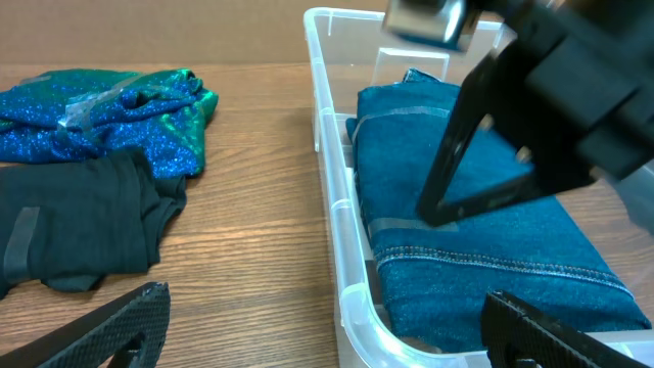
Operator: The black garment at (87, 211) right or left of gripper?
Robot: left
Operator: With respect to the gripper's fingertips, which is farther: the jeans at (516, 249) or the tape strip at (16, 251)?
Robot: tape strip
